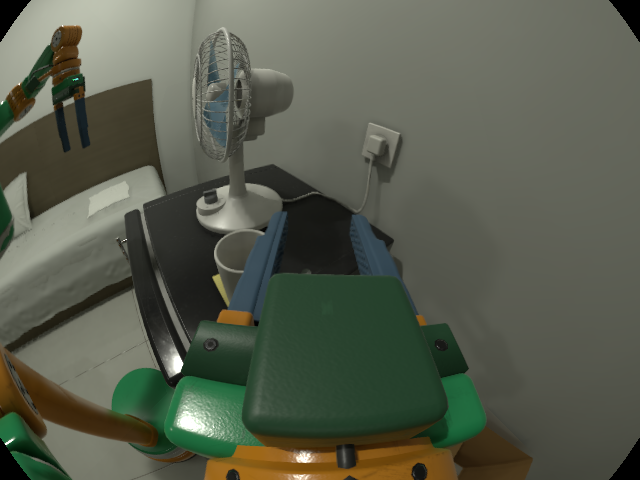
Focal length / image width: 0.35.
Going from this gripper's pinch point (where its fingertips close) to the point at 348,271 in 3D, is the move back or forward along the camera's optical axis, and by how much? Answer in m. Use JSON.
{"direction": "forward", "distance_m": 0.241}

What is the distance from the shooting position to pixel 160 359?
0.231 meters

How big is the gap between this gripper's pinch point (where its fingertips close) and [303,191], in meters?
0.467

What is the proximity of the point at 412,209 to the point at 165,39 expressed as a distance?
1.924m

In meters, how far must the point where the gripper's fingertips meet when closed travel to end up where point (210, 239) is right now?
0.338

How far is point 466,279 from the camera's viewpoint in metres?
0.426

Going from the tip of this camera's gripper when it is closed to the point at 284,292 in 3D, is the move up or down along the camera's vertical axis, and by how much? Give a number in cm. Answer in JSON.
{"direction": "down", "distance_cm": 2.3}

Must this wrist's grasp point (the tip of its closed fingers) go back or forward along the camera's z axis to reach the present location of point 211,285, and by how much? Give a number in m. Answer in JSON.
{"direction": "forward", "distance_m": 0.173}

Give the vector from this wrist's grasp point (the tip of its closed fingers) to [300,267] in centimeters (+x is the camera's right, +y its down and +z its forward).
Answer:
(-3.4, 6.2, 23.3)

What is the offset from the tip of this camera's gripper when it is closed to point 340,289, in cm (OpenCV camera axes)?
(0.5, 2.3, -12.2)

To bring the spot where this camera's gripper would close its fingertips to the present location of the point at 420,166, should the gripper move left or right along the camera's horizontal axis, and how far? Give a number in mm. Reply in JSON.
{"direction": "right", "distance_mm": 208}

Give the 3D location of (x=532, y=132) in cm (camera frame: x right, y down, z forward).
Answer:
(35.1, -17.8, 22.5)

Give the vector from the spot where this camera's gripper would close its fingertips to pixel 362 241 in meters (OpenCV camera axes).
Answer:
(0.025, 0.013, -0.038)

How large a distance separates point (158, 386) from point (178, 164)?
1.674 metres

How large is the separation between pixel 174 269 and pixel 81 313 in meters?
1.356

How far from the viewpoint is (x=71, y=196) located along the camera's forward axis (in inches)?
37.17

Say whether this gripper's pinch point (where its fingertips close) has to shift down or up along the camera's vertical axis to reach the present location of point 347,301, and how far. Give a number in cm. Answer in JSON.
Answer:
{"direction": "down", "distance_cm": 2.5}

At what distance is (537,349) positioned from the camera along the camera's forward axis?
307 millimetres

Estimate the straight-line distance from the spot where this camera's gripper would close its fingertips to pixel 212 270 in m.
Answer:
0.281

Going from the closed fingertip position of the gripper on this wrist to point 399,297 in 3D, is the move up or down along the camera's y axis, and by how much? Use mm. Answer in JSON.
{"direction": "down", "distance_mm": 25}
